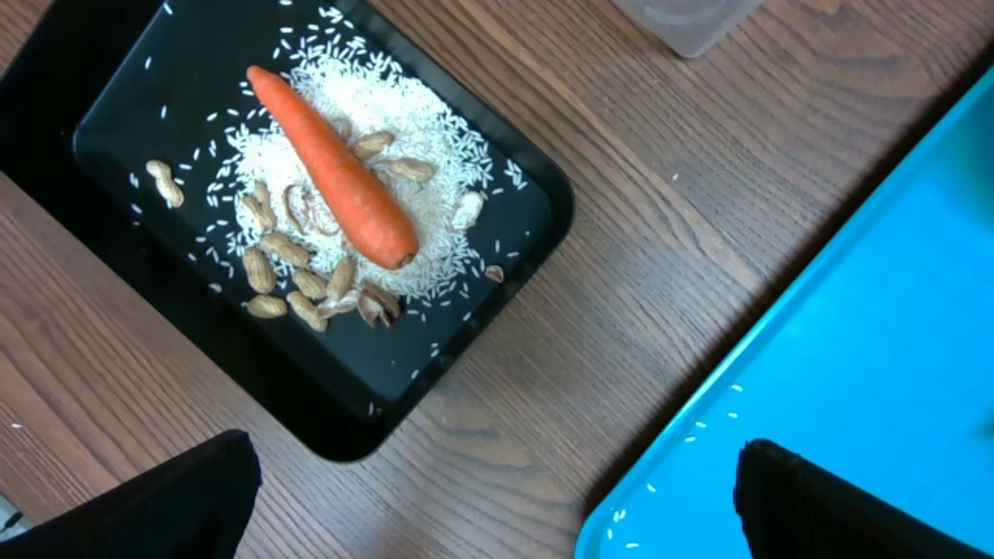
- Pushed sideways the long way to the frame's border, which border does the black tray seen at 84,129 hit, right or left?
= right
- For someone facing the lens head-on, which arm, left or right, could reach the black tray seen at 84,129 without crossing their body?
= right
